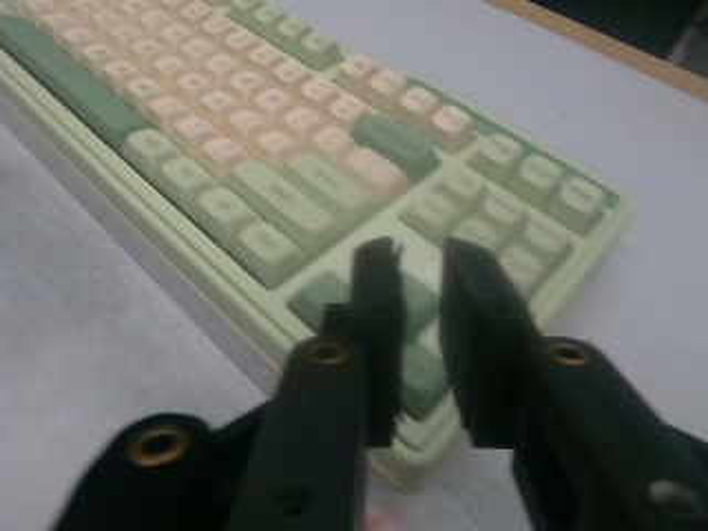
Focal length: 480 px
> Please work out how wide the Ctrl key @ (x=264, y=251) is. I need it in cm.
My estimate is 2.1 cm.
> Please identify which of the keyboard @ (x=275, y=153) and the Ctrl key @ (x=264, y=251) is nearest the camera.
Looks like the Ctrl key.
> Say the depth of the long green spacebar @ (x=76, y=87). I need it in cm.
Maybe 20.5 cm.
